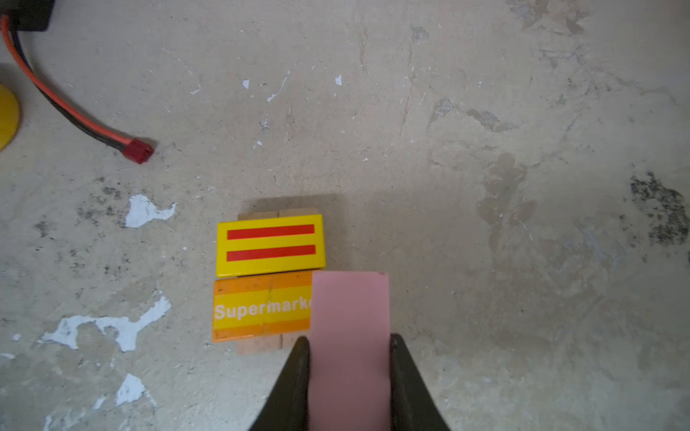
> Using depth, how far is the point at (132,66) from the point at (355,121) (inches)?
~6.8 inches
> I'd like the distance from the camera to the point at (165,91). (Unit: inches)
It's about 7.0 inches away.
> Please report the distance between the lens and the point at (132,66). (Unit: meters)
It's 0.181 meters away.
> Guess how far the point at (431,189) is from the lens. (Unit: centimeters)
Depth: 18.0 centimeters.
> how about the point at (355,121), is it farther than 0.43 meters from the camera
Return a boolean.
False
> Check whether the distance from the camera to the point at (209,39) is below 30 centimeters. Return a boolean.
True
